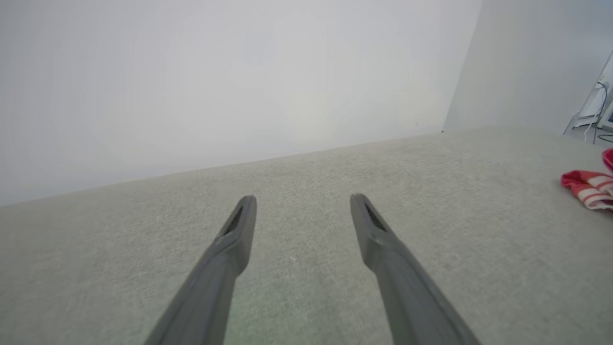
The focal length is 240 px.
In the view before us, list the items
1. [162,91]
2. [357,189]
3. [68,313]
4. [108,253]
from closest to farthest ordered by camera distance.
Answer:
[68,313] < [108,253] < [357,189] < [162,91]

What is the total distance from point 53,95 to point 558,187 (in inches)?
25.44

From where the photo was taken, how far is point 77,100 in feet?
1.103

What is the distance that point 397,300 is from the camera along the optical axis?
0.210ft

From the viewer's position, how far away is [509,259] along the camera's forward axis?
161mm

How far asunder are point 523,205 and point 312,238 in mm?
200

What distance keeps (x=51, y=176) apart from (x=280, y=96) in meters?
0.403

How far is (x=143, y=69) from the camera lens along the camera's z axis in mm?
352

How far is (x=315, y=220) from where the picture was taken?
198 millimetres

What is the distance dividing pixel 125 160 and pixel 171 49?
0.669ft

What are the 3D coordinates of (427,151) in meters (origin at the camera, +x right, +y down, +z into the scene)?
(0.165, -0.017, 0.320)

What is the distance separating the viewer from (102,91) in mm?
344

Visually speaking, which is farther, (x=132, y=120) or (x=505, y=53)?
(x=505, y=53)

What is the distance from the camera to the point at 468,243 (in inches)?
6.85

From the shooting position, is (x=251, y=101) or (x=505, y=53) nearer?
(x=251, y=101)

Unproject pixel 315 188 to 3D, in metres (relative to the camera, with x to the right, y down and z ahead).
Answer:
(0.010, 0.025, 0.242)

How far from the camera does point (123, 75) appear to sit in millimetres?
346

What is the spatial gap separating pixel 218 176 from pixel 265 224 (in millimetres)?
111

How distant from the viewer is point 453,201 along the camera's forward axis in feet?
0.715

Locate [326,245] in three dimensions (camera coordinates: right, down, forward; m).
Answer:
(0.016, 0.060, 0.174)

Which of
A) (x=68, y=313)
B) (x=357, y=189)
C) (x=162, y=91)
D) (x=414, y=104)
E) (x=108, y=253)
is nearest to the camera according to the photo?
(x=68, y=313)

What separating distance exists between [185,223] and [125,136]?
0.284 m

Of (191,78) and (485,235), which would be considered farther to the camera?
(191,78)
